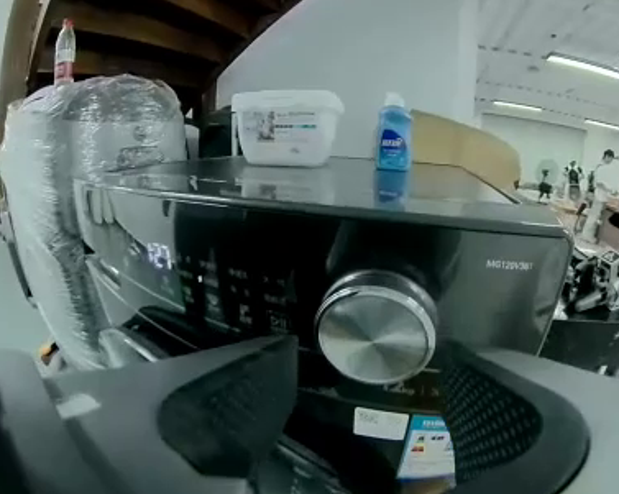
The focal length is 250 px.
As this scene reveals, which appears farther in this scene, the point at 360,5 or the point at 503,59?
the point at 503,59

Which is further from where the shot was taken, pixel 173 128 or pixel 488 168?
pixel 173 128

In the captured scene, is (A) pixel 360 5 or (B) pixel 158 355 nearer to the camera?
(B) pixel 158 355

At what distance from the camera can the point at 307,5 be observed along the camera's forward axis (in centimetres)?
122.2

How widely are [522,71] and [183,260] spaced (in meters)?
5.257

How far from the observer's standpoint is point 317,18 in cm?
124.0

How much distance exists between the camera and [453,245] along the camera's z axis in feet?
0.344

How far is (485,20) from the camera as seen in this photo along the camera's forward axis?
5.922 feet

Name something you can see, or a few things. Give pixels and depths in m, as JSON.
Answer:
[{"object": "glossy black washing machine", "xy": [503, 261], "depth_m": 0.097}, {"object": "round brushed-silver dial", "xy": [375, 327], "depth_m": 0.115}]

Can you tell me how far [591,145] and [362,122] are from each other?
561.6cm

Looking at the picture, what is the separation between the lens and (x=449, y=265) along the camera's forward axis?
10.8 cm

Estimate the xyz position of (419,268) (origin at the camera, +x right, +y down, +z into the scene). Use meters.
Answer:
(0.054, 0.011, 0.115)

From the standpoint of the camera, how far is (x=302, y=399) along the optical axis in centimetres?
17.7

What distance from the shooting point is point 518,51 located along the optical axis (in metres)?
2.179

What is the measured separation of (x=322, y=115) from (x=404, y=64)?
1356 millimetres

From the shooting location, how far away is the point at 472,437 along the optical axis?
0.060 meters

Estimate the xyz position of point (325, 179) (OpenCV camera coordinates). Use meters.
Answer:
(0.014, -0.063, 0.228)

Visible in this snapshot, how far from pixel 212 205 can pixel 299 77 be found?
5.557 feet
